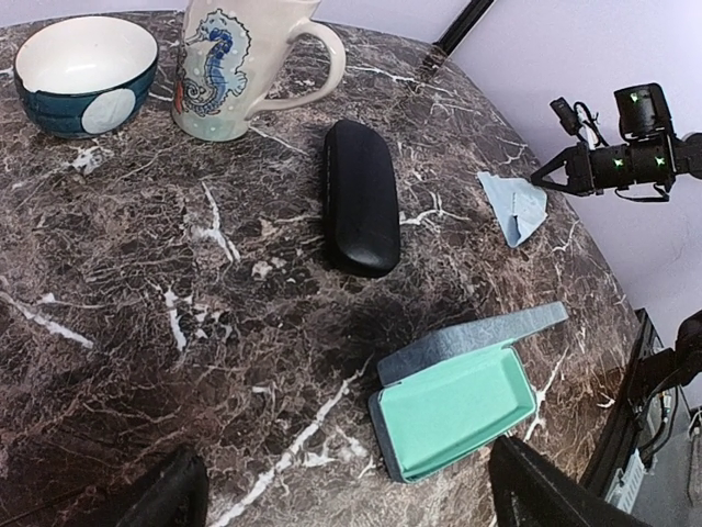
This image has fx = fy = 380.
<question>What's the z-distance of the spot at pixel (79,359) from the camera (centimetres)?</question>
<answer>The camera is separated from the spot at pixel (79,359) by 17.2 cm.</answer>
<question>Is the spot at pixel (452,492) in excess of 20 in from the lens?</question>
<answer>No.</answer>
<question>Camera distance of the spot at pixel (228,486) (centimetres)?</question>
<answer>The spot at pixel (228,486) is at a depth of 17.8 cm.</answer>
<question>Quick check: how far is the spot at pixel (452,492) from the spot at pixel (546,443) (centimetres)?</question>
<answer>Taking depth into account, the spot at pixel (452,492) and the spot at pixel (546,443) are 13.4 cm apart.</answer>
